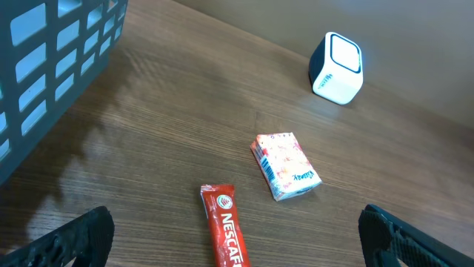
* **distance, fingertips to the red Nescafe stick at [216, 193] (cm):** 13.0
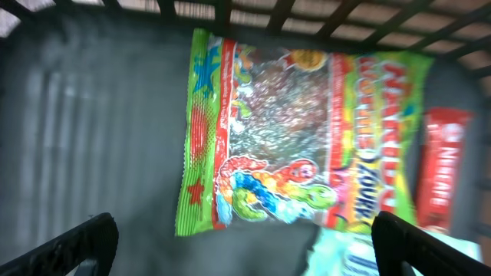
* **distance, fingertips to the colourful candy bag at [304, 114] (cm):** 9.5
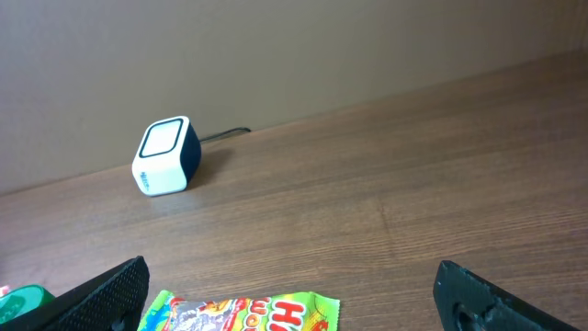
* **distance, fingertips to the green-lidded jar at [29, 297] (cm):** 26.8
